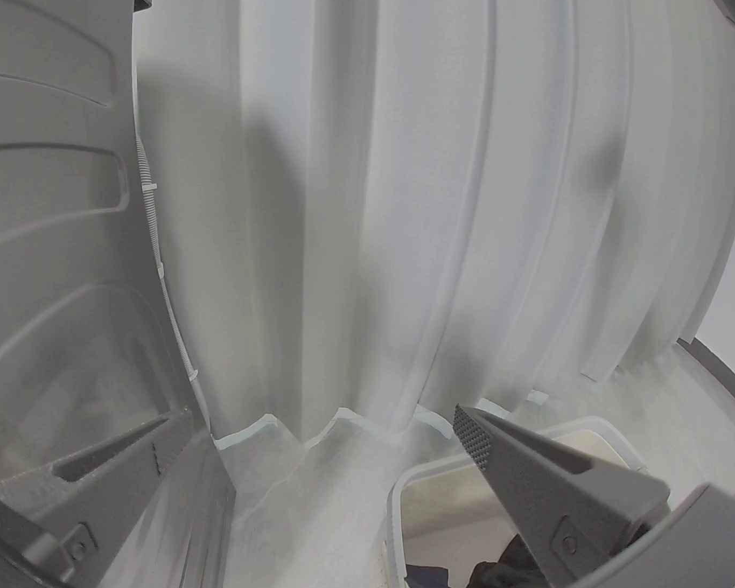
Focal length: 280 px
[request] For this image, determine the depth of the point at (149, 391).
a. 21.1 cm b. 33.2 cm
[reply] a
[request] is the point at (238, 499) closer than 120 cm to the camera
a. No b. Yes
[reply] b
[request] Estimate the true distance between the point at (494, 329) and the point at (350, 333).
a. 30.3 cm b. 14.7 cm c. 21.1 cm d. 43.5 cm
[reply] a
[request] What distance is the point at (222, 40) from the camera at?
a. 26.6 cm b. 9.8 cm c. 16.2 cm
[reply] a
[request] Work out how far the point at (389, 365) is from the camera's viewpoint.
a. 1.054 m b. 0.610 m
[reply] b
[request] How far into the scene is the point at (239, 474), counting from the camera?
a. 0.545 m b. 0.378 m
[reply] a
